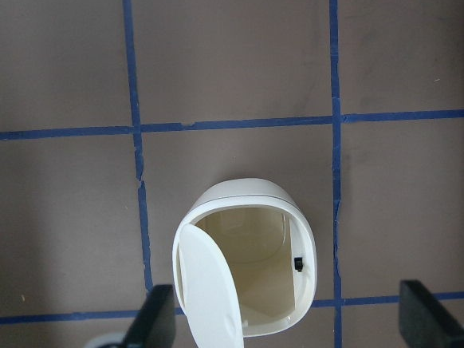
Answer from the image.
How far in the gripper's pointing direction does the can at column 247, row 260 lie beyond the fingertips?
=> 0.296 meters
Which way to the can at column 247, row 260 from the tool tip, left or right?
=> Left
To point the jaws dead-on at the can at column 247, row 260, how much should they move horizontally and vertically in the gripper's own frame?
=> 0.025 meters to the left / 0.100 meters down
